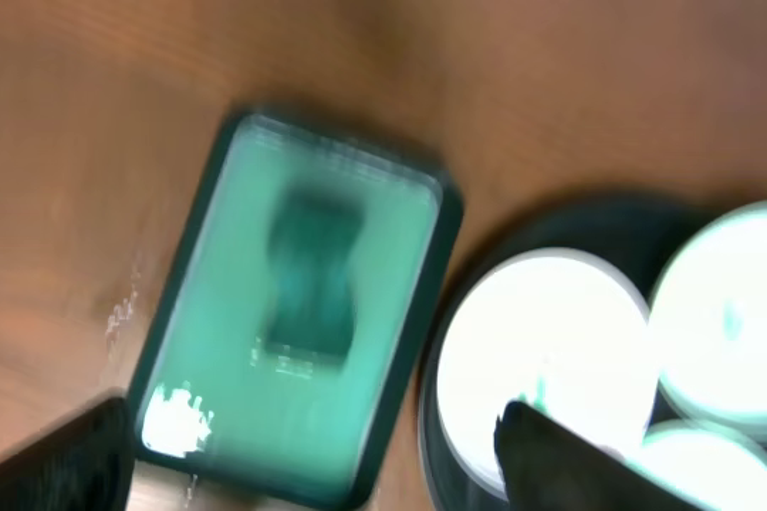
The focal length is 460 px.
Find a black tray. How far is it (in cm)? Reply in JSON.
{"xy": [627, 226], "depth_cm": 38.9}
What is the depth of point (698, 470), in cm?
38.8
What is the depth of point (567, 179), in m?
0.39
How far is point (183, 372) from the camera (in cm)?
35.0
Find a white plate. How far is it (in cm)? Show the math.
Pixel: (544, 338)
Opposite edges: (438, 402), (646, 328)
Size in pixels = √((646 − 438)² + (402 − 328)²) = 221 px
Actual size ≈ 18.5 cm
Depth = focal length × actual size / size in pixels = 460 × 18.5 / 221 = 38.5 cm
